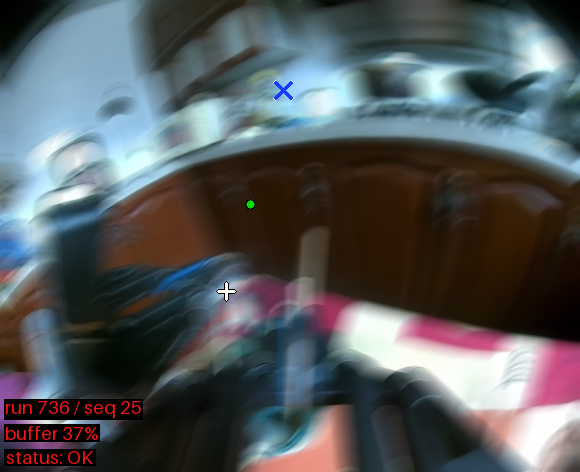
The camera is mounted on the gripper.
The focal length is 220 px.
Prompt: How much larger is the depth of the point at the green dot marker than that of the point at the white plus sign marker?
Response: approx. 0.690 m

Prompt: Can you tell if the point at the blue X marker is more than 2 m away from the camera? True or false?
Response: false

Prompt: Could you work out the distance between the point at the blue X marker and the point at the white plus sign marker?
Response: approx. 1.263 m

